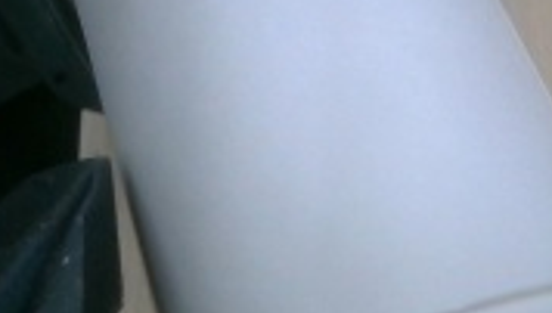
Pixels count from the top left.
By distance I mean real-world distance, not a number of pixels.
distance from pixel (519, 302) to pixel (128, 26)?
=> Roughly 0.070 m.
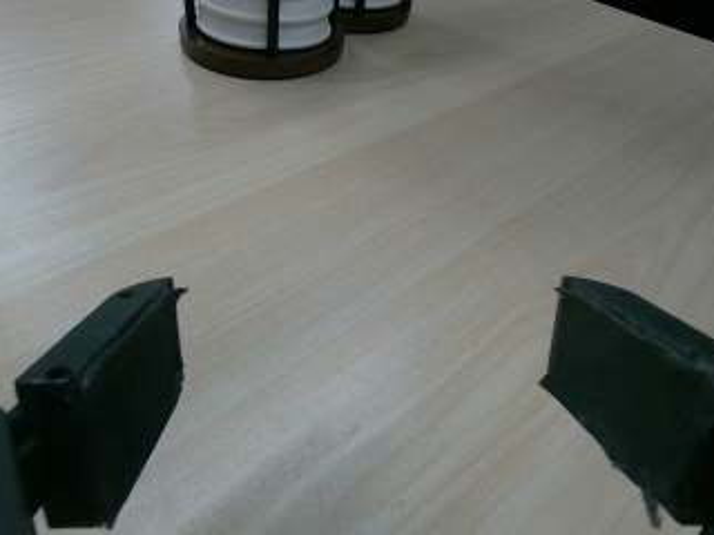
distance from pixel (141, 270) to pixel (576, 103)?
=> Roughly 0.281 m.
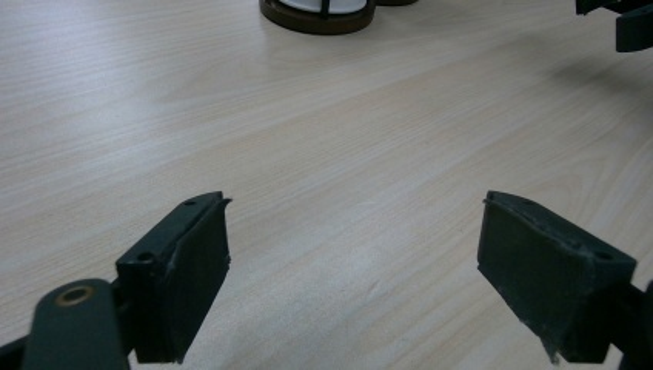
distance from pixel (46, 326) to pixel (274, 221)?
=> Roughly 0.099 m.
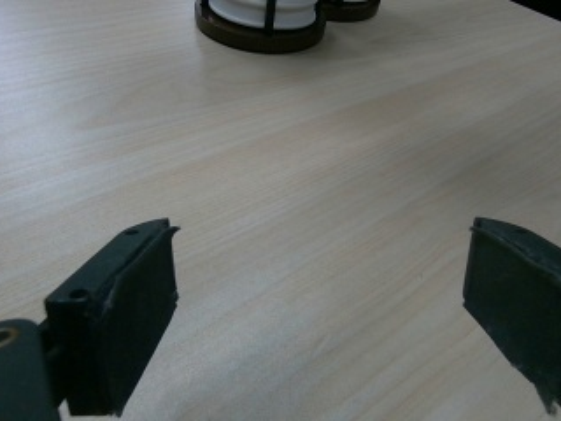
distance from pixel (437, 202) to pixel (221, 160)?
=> Roughly 0.111 m.
